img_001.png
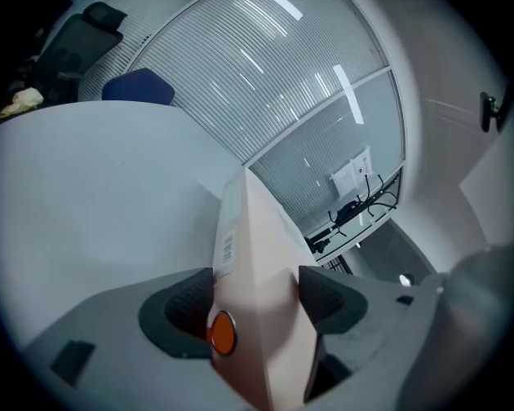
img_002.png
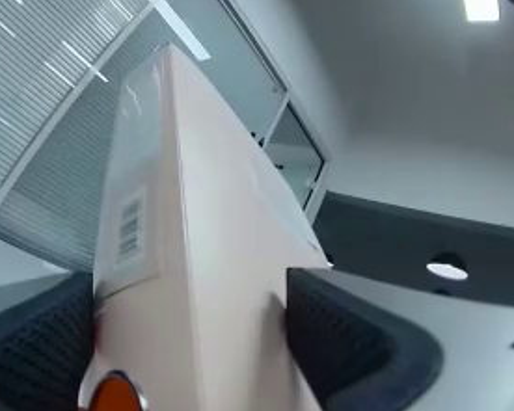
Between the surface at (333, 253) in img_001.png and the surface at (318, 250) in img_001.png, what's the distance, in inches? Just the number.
47.5

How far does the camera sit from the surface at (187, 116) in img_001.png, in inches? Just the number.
21.0

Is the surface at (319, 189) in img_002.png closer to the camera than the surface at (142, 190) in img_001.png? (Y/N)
N

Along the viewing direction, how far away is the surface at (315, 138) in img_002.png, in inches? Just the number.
91.8

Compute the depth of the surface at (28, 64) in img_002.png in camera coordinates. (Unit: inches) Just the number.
28.0

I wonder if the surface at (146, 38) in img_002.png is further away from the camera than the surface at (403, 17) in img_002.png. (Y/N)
N

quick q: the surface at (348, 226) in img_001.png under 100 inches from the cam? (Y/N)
Y

